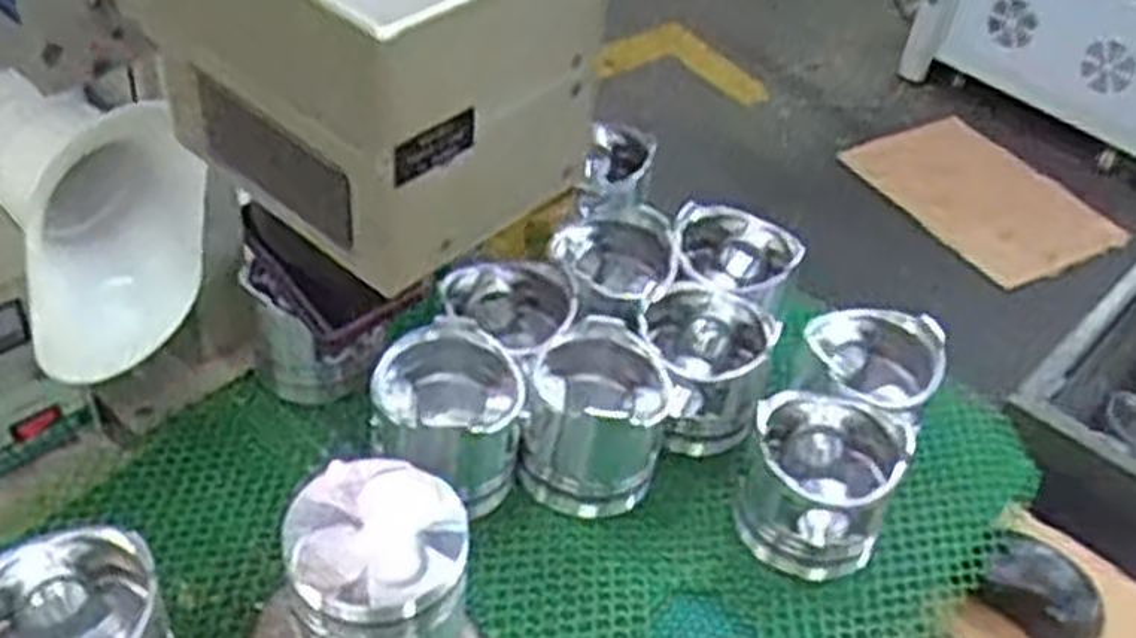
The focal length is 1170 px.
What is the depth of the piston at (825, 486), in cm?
72.9
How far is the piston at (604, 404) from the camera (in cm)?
74.4
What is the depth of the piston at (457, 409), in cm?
72.4
